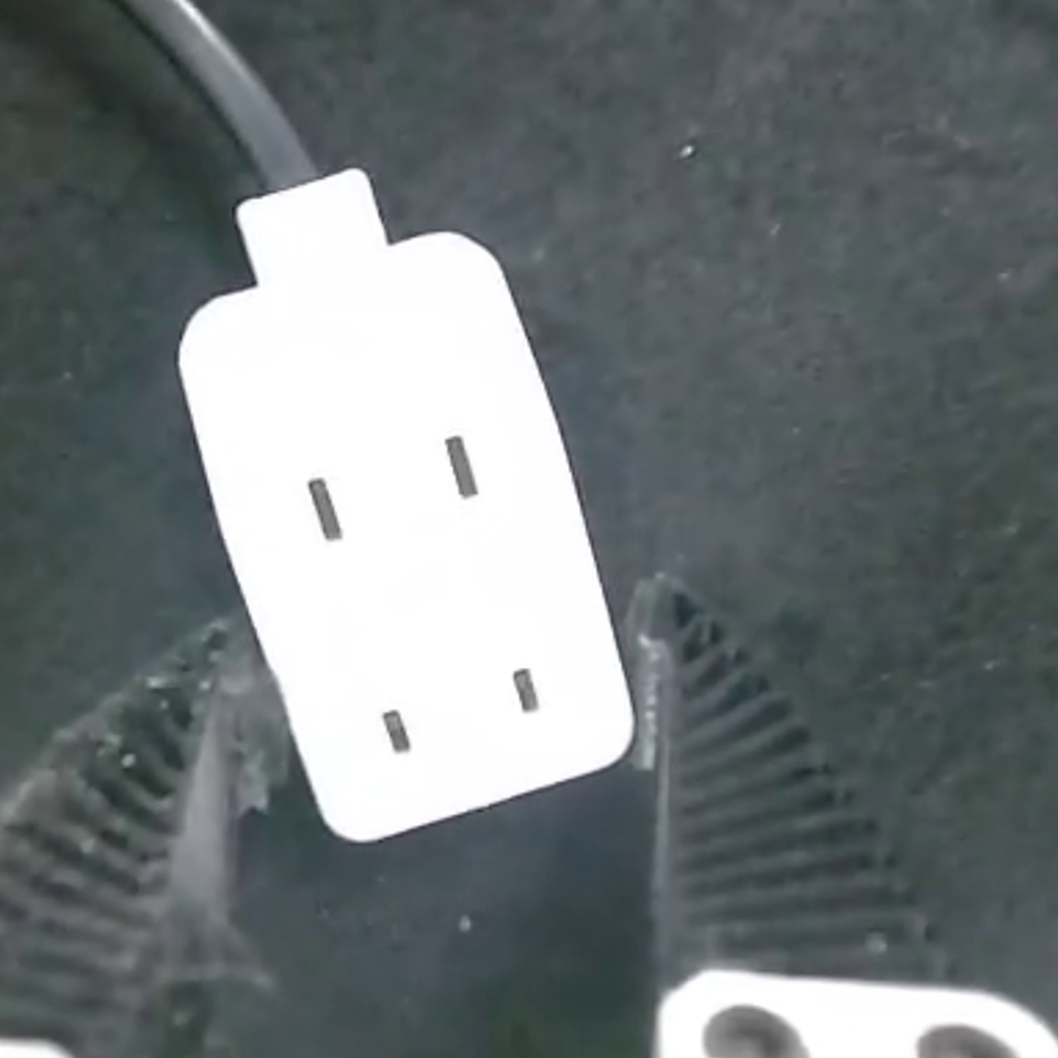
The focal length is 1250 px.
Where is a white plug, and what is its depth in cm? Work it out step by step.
Pixel: (377, 426)
Opposite edges: (297, 189), (492, 802)
Size in the image = √((492 − 297)² + (802 − 189)²) = 643 px
True size ≈ 5.7 cm
Depth = focal length × true size / size in the image = 1250 × 5.7 / 643 = 11.1 cm
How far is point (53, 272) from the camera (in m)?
0.122
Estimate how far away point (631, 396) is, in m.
0.132
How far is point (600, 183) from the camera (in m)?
0.129
